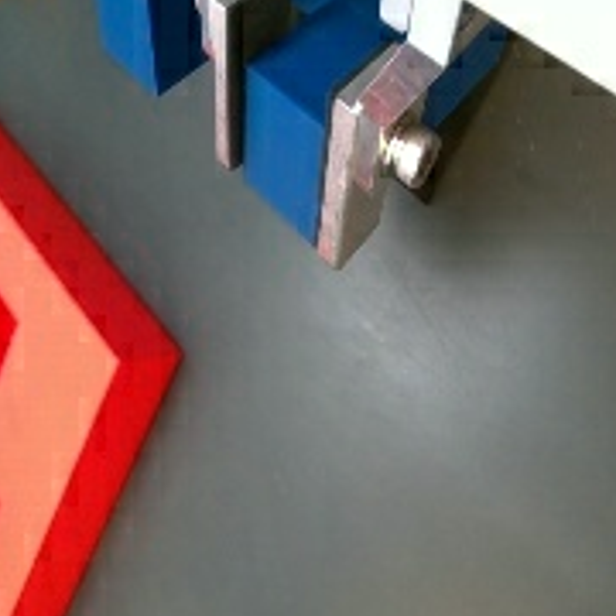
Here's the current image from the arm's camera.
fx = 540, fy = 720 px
In camera coordinates, the spot at (607,405) has a depth of 21.5 centimeters.
For the spot at (453,480) versus the spot at (196,415), the deeper object is the spot at (196,415).
The spot at (285,552) sits 26.7 centimeters from the camera.
The distance from the camera to the spot at (172,213) comes out to 29.3 centimeters.
In camera coordinates, the spot at (604,244) has a depth of 21.6 centimeters.
The distance from the camera to the spot at (367,159) is 11.5 centimeters.
From the spot at (607,405) to the spot at (285,552) it is 15.0 centimeters.
The distance of the spot at (453,480) from the spot at (604,244) is about 9.3 centimeters.
